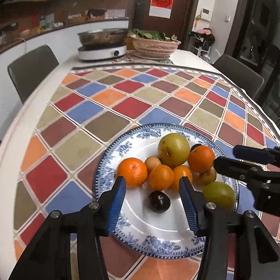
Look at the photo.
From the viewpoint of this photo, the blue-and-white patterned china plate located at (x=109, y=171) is 0.186 m away.
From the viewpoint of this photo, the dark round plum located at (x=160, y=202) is 0.148 m away.
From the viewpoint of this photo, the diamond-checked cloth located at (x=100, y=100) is 0.319 m away.
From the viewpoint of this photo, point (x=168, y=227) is 0.145 m away.
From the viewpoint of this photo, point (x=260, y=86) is 0.441 m away.
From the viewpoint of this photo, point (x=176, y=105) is 0.323 m away.
